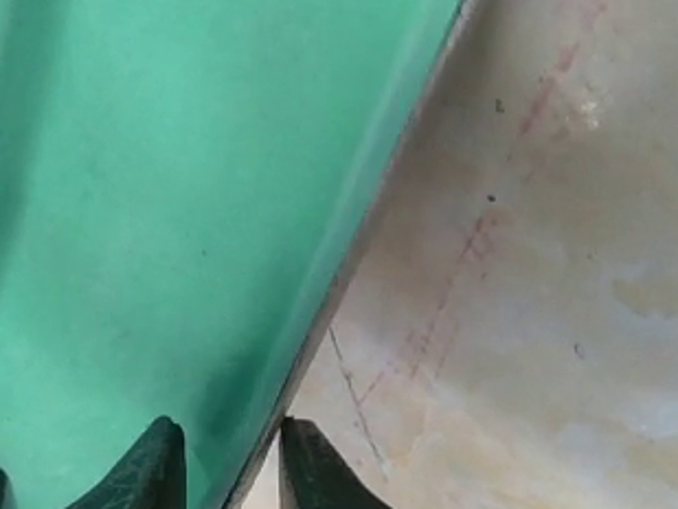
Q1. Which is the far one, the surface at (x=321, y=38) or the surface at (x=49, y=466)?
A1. The surface at (x=49, y=466)

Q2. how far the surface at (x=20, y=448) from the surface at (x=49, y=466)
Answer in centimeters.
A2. 0.7 cm

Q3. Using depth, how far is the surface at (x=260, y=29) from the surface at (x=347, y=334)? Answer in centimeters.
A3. 6.5 cm

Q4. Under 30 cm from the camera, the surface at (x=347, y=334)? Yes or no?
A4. Yes

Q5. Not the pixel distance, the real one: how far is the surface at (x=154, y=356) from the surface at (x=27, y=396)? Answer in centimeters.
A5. 3.2 cm

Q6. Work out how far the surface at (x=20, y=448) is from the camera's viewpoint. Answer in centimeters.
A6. 16.8 cm

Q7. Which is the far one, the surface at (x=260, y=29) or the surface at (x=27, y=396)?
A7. The surface at (x=27, y=396)

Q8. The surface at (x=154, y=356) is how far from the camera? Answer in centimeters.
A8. 15.5 cm

